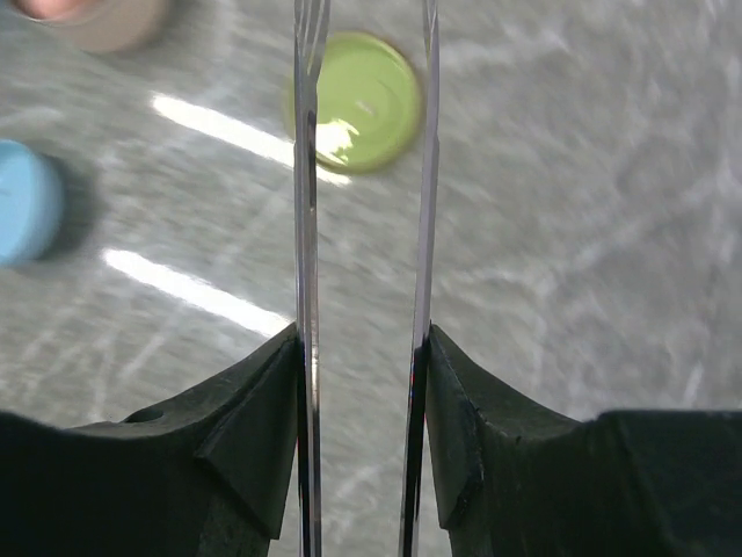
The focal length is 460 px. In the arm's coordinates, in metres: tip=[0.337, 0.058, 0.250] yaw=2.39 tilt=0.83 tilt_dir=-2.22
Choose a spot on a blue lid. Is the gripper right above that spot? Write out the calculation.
Blue lid: pixel (31, 200)
Where the gripper would land: (406, 284)
Offset right in the picture ≈ -0.303 m
Offset up in the picture ≈ 0.070 m
Picture right, in the arm's axes = (cos(yaw), sin(yaw)) = (cos(2.39), sin(2.39)) = (-0.731, 0.683)
Picture up, in the arm's axes = (-sin(yaw), cos(yaw)) = (-0.683, -0.731)
Move = offset right × picture right + offset up × picture up = -0.303 × (-0.731, 0.683) + 0.070 × (-0.683, -0.731) = (0.174, -0.258) m
Goal = tip + move = (0.337, 0.058) + (0.174, -0.258) = (0.511, -0.200) m
Distance to move = √(0.174² + (-0.258)²) = 0.311 m
Lined up (within 0.02 m)? 0.311 ≥ 0.02, so no
